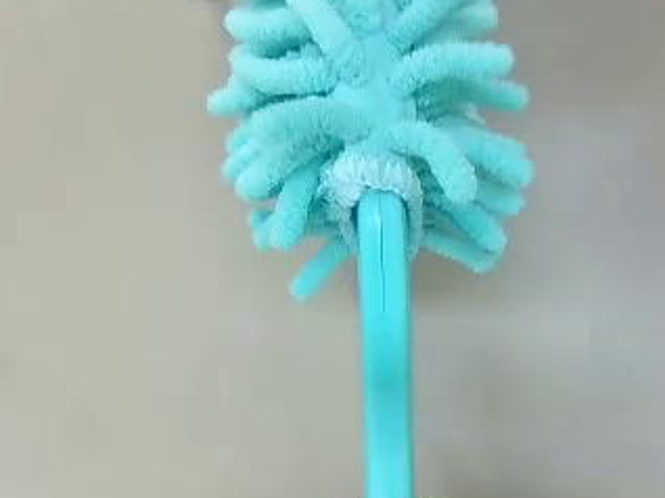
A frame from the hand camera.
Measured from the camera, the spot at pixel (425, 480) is 30.0cm away.
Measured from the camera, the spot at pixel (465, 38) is 15.2cm away.
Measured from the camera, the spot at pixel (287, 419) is 31.7cm away.
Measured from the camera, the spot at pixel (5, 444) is 34.5cm away.
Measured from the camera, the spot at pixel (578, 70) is 31.1cm away.
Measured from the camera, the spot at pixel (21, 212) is 36.1cm away.
